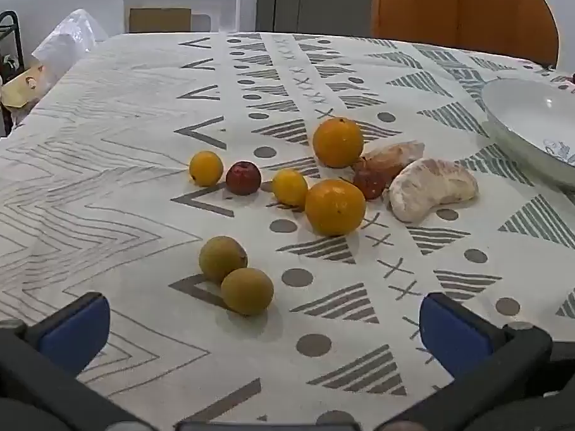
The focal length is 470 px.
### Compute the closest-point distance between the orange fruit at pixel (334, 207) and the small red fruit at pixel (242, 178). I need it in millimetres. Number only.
46

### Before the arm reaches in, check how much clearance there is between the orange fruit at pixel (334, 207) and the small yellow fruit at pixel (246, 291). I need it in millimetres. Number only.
62

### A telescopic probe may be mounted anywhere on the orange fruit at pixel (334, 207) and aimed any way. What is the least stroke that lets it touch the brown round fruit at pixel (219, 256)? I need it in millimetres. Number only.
54

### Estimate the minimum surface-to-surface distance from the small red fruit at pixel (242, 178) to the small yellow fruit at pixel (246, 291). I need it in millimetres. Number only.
95

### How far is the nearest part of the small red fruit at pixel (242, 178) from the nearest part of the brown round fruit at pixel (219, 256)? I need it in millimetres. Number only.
73

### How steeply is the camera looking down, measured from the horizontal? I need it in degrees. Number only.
39

